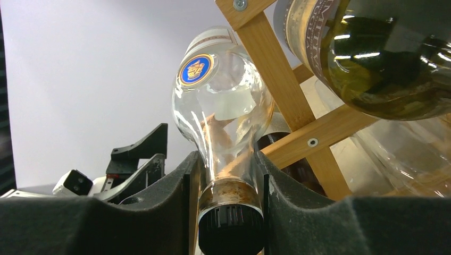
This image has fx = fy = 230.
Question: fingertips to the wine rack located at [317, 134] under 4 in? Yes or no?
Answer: yes

